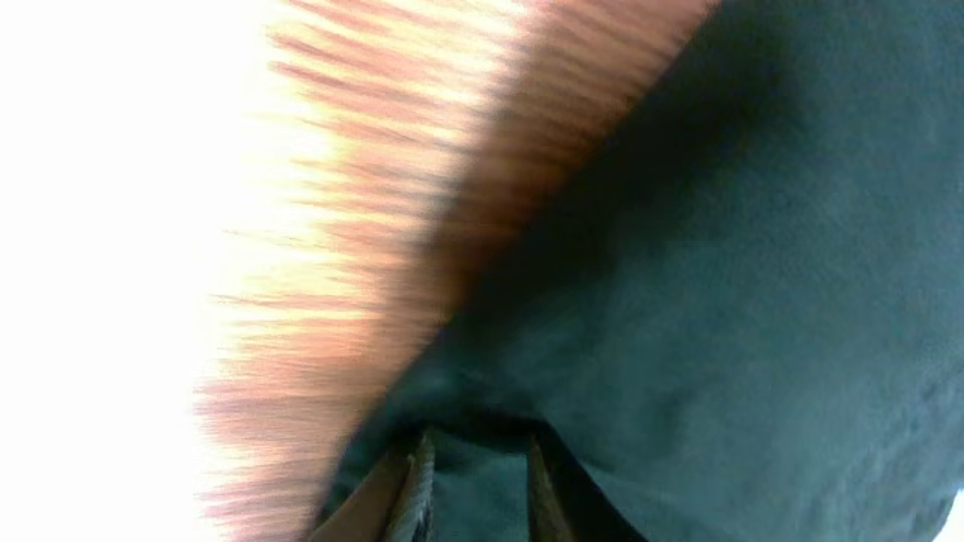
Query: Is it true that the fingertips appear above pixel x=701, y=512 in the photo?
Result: Yes
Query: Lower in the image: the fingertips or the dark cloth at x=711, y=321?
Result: The fingertips
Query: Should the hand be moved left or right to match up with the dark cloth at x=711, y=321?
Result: Right
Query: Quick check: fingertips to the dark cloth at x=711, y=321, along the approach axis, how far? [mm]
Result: Around 25 mm
